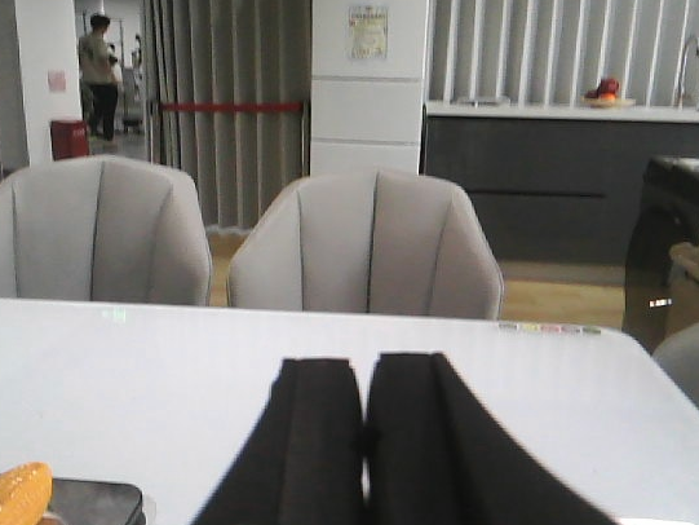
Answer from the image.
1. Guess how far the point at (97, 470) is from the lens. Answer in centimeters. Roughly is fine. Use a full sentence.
From the lens, the point at (97, 470) is about 56 cm away.
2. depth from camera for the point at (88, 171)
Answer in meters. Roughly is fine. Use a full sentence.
Measured from the camera, the point at (88, 171) is 1.24 m away.
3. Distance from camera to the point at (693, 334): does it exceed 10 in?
Yes.
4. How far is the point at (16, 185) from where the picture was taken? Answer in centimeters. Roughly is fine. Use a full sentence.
The point at (16, 185) lies at roughly 119 cm from the camera.
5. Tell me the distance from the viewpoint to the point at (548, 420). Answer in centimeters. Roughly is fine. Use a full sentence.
The distance from the camera to the point at (548, 420) is 67 cm.
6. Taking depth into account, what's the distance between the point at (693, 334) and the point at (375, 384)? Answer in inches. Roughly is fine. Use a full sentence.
The actual distance between the point at (693, 334) and the point at (375, 384) is close to 32 in.
